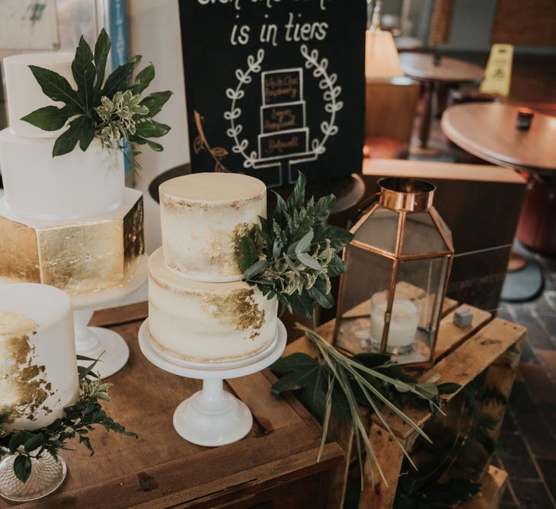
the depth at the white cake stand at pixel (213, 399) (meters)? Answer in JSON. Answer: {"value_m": 1.47}
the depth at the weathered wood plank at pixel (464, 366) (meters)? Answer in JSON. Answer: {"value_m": 1.70}
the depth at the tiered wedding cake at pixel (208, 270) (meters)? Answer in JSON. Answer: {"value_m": 1.34}
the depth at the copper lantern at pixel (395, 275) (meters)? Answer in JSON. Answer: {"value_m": 1.58}
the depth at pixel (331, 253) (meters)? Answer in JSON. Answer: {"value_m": 1.33}
